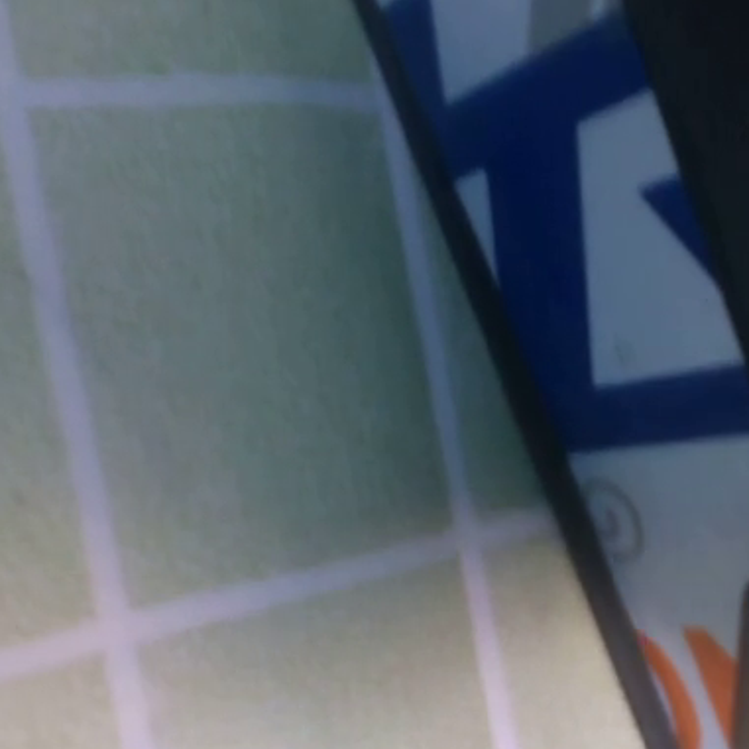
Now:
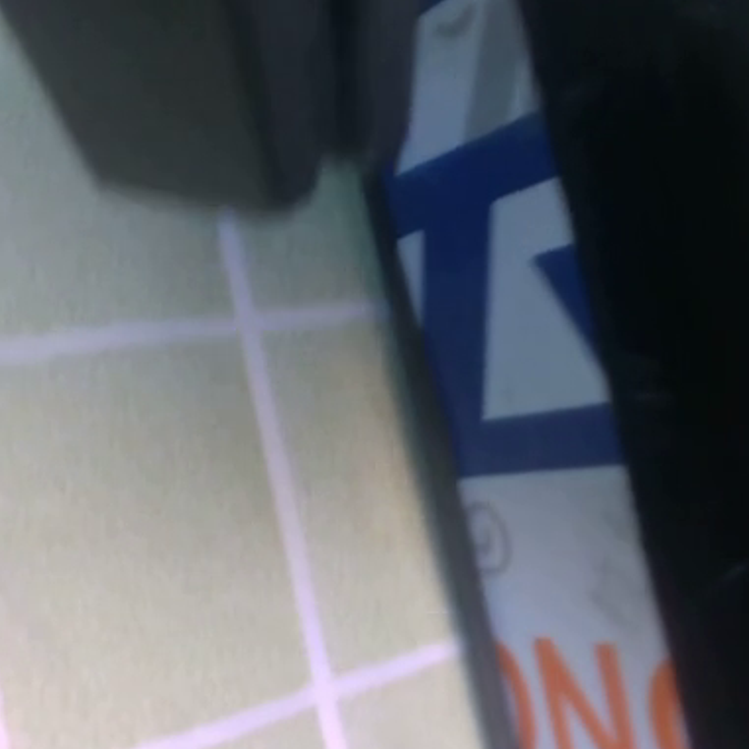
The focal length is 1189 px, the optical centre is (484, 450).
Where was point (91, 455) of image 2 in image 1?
[212, 233]
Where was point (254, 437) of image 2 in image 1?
[394, 233]
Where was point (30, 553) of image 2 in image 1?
[142, 343]
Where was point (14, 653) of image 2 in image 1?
[124, 460]
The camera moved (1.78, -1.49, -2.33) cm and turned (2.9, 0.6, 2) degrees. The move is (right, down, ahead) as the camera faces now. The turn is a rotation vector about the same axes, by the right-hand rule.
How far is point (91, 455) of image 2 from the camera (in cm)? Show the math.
Match in image 1: (212, 233)
Lens distortion: small
With the camera's turn undone = (212, 233) rotated by (-2.9, -0.6, -2) degrees = (195, 304)
Parallax in y = 304 - 455 = -151 px
Pixels from centre = 304 - 450 = -146 px
Depth = (focal length * move down - pixels from centre * move ahead) / parallax = (1189 * (-1.49) - (-146) * (-2.33)) / (-151) = (-1771.61 - 340.18) / (-151) = -2111.79 / (-151) = 14.0 cm
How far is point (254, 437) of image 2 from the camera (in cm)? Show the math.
Match in image 1: (394, 233)
Lens distortion: small
With the camera's turn undone = (394, 233) rotated by (-2.9, -0.6, -2) degrees = (376, 298)
Parallax in y = 298 - 437 = -139 px
Pixels from centre = 298 - 450 = -152 px
Depth = (focal length * move down - pixels from centre * move ahead) / parallax = (1189 * (-1.49) - (-152) * (-2.33)) / (-139) = (-1771.61 - 354.16) / (-139) = -2125.77 / (-139) = 15.3 cm
